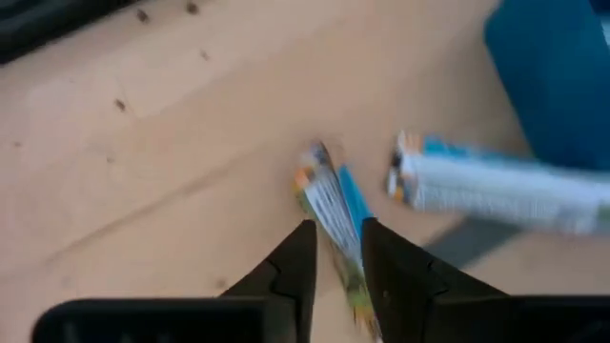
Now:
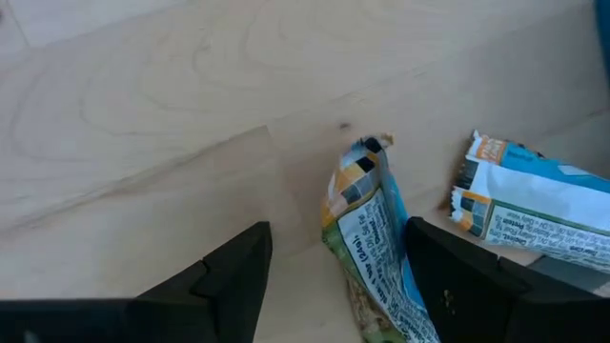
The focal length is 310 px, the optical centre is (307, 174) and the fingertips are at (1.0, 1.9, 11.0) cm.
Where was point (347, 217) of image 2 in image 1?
[310, 189]
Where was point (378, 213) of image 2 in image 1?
[331, 187]
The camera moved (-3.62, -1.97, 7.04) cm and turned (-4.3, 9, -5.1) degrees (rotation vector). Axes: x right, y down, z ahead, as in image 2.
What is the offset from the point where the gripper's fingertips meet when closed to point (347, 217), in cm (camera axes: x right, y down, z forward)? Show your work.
Same point in image 1: (310, 189)
Lens distortion: small
Corrected for the turn = (310, 189) rotated by (4.3, -9, 5.1) degrees = (261, 164)
Disparity in x = 261 - 347 = -86 px
Pixels from centre = 261 - 307 = -46 px
Depth = (focal length * move right - pixels from centre * move ahead) / disparity = (310 * (-3.62) - (-46) * 7.04) / (-86) = (-1122.2 - (-323.84)) / (-86) = -798.36 / (-86) = 9.3 cm
Right of the camera = (x - centre x) * depth / focal length = (347 - 307) * 9.3 / 310 = 1.2 cm
Down from the camera = (y - centre y) * depth / focal length = (217 - 174) * 9.3 / 310 = 1.3 cm
From the fingertips = (right, down, depth) - fingertips = (1.2, 1.3, 9.3) - (1.0, 1.9, 11.0) = (0.2, -0.6, -1.7) cm
Is that point where the fingertips would close? maybe
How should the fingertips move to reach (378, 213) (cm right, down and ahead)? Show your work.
Same point in image 1: (331, 187)
Lens distortion: small
Corrected for the turn = (331, 187) rotated by (4.3, -9, 5.1) degrees = (282, 164)
Disparity in x = 282 - 378 = -96 px
Pixels from centre = 282 - 307 = -25 px
Depth = (focal length * move right - pixels from centre * move ahead) / disparity = (310 * (-3.62) - (-25) * 7.04) / (-96) = (-1122.2 - (-176)) / (-96) = -946.2 / (-96) = 9.9 cm
Right of the camera = (x - centre x) * depth / focal length = (378 - 307) * 9.9 / 310 = 2.3 cm
Down from the camera = (y - centre y) * depth / focal length = (213 - 174) * 9.9 / 310 = 1.2 cm
From the fingertips = (right, down, depth) - fingertips = (2.3, 1.2, 9.9) - (1.0, 1.9, 11.0) = (1.3, -0.7, -1.1) cm
Is that point where the fingertips would close? maybe
